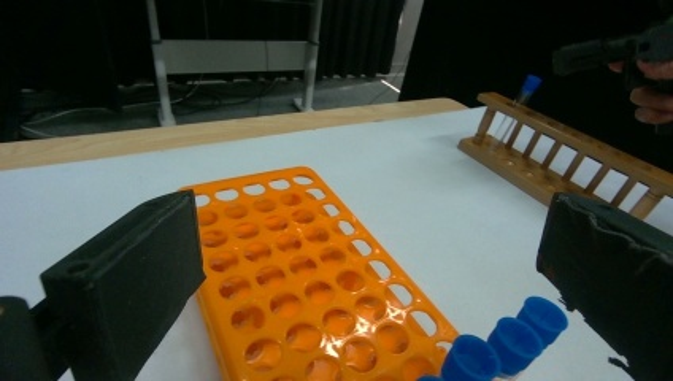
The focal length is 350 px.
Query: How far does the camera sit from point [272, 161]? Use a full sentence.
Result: Point [272, 161] is at a depth of 40.9 cm.
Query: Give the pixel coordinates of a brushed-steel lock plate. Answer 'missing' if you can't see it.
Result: missing
